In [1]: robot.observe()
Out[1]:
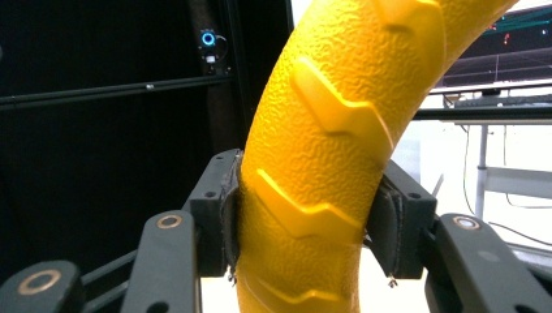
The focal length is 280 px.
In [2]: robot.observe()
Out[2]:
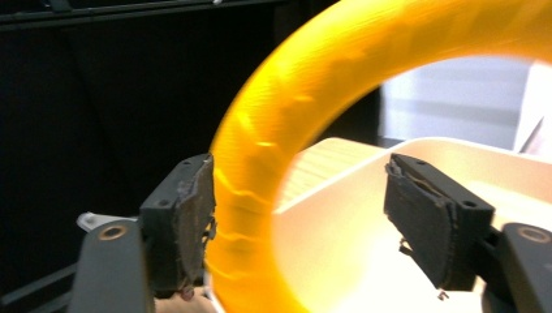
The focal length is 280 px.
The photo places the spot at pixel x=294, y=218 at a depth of 23.4 cm.
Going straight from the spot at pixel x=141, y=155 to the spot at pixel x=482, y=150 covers 120.3 cm.
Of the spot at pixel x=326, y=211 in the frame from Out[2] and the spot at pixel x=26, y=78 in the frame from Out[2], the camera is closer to the spot at pixel x=326, y=211 in the frame from Out[2].
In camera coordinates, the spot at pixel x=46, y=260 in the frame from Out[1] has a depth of 108.2 cm.
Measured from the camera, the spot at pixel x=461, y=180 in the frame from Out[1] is 198.9 cm away.
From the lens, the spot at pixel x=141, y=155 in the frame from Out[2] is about 119.1 cm away.
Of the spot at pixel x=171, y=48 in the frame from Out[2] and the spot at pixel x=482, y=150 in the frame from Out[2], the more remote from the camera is the spot at pixel x=171, y=48 in the frame from Out[2].
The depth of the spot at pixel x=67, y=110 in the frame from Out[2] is 99.0 cm.
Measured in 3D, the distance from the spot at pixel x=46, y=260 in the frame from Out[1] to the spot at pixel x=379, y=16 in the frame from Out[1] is 143.2 cm.
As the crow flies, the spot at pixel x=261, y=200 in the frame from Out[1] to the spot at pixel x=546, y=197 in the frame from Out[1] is 190.7 cm.
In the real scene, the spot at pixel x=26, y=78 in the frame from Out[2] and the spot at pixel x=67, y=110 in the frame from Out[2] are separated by 13.9 cm, point to point.
